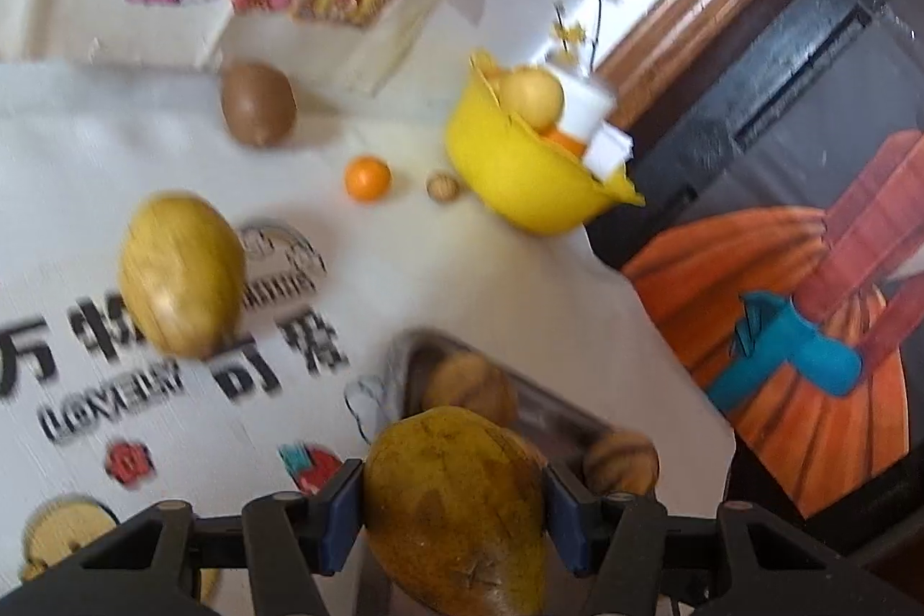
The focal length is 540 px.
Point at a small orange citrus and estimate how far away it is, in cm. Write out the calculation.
Location: (368, 179)
Opposite edges: (343, 180), (392, 180)
Size in pixels = 392 - 343 = 49 px
Real size ≈ 3.5 cm
Distance from the camera = focal length * real size / size in pixels = 540 * 3.5 / 49 = 38.6 cm
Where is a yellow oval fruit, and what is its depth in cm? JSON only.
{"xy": [183, 274], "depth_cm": 17.7}
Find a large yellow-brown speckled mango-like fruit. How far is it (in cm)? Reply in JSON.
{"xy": [457, 508], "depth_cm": 12.2}
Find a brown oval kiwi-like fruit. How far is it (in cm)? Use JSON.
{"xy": [257, 103], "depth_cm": 30.3}
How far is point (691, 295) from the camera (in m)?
0.794
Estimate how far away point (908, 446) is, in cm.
67.2
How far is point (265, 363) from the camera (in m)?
0.234
